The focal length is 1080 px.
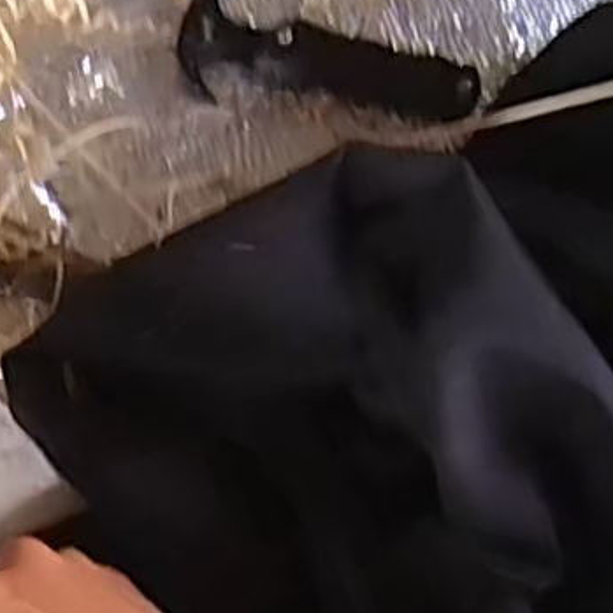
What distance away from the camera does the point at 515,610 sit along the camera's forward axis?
43.0 centimetres

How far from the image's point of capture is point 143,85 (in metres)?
0.565

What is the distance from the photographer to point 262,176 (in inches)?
22.26

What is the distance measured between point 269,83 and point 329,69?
3.3 centimetres

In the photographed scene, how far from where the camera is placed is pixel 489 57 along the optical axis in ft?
1.951

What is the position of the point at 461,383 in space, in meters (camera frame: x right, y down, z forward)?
(0.058, 0.029, 0.418)

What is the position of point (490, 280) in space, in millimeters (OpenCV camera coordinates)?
(71, -10, 424)

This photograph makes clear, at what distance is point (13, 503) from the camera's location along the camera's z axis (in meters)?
0.525

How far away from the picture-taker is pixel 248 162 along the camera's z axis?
566 millimetres

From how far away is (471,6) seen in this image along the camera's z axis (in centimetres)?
59.6

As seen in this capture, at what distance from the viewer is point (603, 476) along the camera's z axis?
0.419m

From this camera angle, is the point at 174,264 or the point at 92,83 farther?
the point at 92,83

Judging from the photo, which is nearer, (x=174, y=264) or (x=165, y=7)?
(x=174, y=264)

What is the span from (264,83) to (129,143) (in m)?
0.080

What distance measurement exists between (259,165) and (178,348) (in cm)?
12.7

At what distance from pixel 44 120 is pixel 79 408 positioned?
15.9 centimetres

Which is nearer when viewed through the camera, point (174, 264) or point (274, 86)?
point (174, 264)

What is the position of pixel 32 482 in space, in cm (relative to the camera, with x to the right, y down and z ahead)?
(-13.7, 8.7, 53.2)

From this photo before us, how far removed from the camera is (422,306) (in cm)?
42.3

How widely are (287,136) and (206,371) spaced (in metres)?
0.154

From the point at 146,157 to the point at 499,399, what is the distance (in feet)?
0.788
